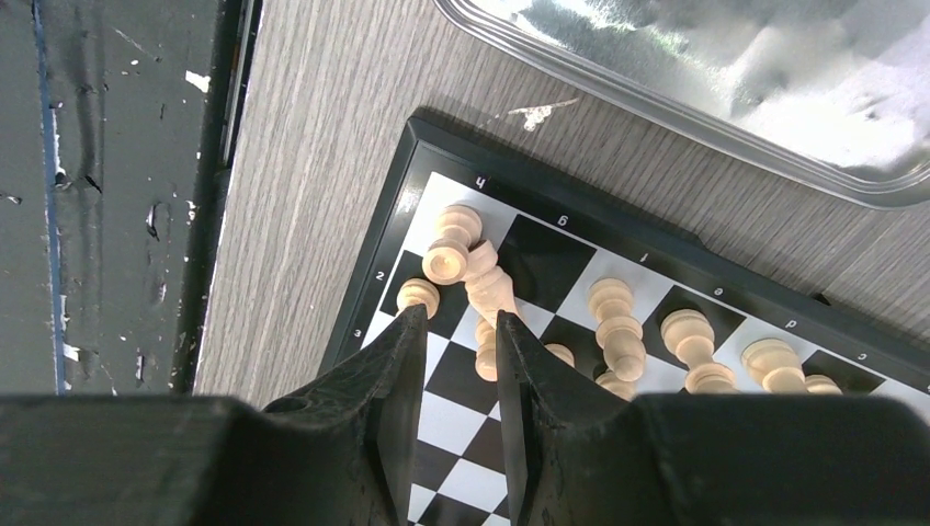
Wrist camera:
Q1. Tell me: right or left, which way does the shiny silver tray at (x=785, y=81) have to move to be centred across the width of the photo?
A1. left

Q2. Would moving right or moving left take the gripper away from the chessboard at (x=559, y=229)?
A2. left

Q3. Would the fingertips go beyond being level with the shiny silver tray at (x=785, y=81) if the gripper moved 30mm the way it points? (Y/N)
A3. N

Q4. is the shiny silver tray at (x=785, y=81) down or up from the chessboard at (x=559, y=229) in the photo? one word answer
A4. up

